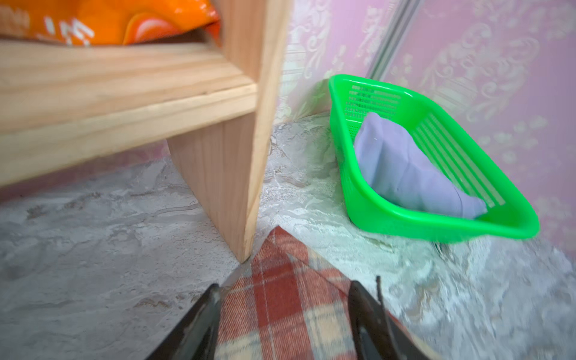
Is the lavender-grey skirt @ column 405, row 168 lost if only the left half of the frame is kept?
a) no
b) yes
b) yes
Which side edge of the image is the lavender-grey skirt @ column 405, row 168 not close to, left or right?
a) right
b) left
b) left
